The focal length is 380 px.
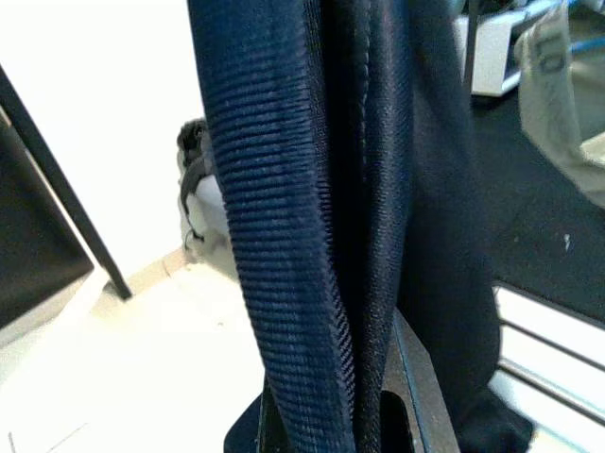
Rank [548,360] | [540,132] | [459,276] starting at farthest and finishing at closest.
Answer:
[548,360], [540,132], [459,276]

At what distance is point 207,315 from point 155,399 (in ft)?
0.838

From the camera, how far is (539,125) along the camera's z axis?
40.0 centimetres

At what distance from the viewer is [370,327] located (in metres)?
0.063

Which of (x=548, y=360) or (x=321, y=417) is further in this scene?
(x=548, y=360)

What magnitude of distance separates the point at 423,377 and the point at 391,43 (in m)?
0.058

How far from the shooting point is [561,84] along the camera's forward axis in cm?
36.7

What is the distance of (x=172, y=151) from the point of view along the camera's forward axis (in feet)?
3.735

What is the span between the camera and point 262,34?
0.056 m

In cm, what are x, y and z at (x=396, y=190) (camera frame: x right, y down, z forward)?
(1.6, -0.5, 6.4)

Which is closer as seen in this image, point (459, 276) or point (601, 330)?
point (459, 276)

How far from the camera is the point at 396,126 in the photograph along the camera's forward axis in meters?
0.064

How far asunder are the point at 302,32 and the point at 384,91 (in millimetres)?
17

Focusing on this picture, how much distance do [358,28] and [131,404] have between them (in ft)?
3.450

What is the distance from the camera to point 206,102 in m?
0.061

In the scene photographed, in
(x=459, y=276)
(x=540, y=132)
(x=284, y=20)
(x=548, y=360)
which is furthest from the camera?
(x=548, y=360)

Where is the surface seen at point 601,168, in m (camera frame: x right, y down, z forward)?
(0.307, -0.055, 0.390)

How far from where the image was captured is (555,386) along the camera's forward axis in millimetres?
770

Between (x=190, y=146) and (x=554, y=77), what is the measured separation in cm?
93.1

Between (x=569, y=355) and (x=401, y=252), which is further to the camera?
(x=569, y=355)

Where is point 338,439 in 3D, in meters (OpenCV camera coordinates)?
(0.006, 0.034, 0.060)

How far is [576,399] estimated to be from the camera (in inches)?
29.28
